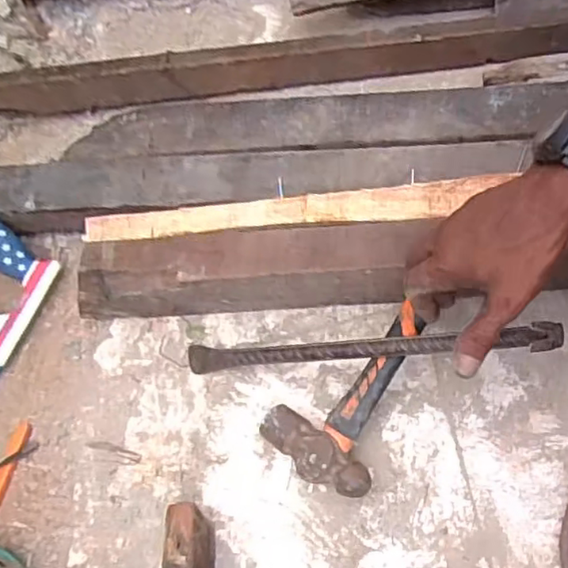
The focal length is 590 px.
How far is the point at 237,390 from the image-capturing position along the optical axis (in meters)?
0.62

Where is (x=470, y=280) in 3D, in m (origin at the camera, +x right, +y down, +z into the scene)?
(0.135, -0.002, 0.413)

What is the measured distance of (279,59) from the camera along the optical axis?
766mm

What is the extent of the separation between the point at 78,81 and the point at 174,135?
16.1cm

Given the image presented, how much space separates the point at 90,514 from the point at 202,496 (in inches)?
4.29

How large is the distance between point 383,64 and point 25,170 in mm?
408

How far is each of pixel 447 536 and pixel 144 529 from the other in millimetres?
285

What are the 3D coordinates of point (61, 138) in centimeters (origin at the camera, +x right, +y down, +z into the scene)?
(-24.5, -15.6, 85.6)

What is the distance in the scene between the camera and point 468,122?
0.65m

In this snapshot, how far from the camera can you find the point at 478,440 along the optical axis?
0.52 meters

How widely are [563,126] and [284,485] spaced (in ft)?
1.27

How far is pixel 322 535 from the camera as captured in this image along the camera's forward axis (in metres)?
0.52

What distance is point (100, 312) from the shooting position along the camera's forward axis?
0.68 m

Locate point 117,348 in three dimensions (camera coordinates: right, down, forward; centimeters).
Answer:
(-16.3, 7.6, 68.1)

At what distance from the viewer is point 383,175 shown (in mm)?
662

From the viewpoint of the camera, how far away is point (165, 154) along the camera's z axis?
720 millimetres

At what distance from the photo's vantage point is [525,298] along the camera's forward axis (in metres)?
0.38
